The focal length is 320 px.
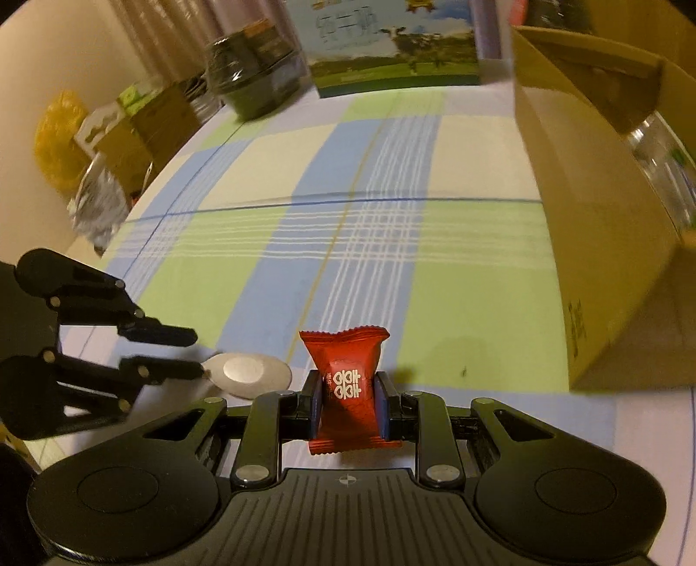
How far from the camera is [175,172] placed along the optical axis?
1.614ft

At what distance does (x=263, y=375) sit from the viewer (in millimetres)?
217

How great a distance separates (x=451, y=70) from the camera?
0.388 metres

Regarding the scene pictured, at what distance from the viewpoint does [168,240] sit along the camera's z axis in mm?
370

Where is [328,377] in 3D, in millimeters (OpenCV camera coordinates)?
(-8, 33, 137)

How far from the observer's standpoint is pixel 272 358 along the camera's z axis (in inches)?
9.00

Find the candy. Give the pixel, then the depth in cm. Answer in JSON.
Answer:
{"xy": [348, 383], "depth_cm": 13.4}

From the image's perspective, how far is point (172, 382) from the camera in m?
0.241

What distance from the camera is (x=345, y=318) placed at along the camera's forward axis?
0.233 m

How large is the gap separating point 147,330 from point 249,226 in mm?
177

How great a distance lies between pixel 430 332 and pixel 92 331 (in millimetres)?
393

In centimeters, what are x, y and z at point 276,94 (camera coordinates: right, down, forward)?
(-12.7, -37.6, 50.0)

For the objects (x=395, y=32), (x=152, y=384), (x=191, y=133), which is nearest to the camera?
(x=152, y=384)

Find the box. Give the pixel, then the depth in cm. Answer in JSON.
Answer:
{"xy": [587, 227], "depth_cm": 13.3}

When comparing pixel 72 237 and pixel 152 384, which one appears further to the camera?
pixel 72 237

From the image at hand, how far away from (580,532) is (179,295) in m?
0.343

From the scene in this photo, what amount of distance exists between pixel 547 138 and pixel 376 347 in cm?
20.7

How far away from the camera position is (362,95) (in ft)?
1.493

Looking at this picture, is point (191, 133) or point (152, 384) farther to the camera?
point (191, 133)
